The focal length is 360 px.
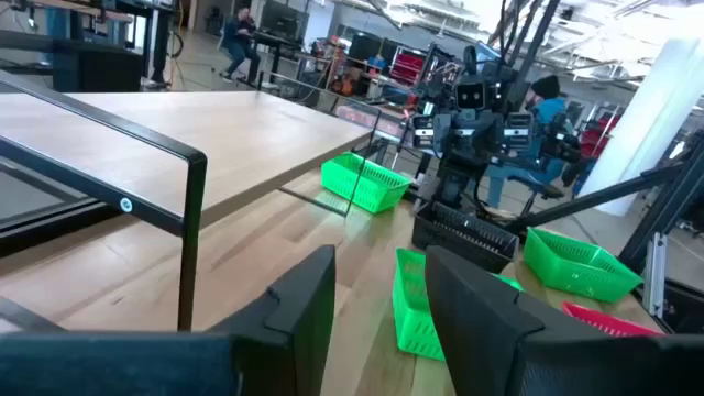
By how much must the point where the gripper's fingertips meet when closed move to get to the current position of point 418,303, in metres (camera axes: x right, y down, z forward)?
(0.061, 0.094, 0.287)

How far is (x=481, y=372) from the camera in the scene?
73 mm

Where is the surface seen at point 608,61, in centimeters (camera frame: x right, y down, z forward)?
(228.7, -126.2, 316.9)

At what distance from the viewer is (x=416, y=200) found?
0.760m

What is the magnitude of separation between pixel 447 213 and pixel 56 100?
0.599 m

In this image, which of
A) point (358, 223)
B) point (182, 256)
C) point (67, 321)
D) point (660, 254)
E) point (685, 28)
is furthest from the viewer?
point (685, 28)

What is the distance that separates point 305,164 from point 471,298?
0.249 metres

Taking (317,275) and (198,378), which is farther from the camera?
(317,275)

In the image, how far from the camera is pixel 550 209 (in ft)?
2.303

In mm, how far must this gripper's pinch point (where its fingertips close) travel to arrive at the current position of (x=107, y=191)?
156

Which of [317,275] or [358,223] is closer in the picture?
[317,275]

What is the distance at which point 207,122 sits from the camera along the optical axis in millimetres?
329

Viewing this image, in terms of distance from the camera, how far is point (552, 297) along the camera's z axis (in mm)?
544

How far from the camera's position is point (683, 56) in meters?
2.722

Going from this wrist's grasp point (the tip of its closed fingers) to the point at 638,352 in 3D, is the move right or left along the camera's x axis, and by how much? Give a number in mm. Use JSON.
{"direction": "right", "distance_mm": 21}

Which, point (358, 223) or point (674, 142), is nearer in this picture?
point (358, 223)

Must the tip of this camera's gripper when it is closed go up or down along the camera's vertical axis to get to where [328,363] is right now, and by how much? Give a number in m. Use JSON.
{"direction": "down", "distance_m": 0.121}

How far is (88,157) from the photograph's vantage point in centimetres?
19.9

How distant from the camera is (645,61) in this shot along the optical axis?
3.117m

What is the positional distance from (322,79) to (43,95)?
322.9 cm

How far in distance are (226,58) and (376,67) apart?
4.540 feet

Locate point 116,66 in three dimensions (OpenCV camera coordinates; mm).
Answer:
(-1802, -1019, 2662)

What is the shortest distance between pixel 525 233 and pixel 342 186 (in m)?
0.376

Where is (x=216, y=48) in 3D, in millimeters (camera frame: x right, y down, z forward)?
(-1283, -1412, 3280)

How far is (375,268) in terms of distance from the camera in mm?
472

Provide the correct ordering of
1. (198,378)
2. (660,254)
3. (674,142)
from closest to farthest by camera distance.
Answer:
(198,378) → (660,254) → (674,142)

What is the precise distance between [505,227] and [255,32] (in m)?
3.102
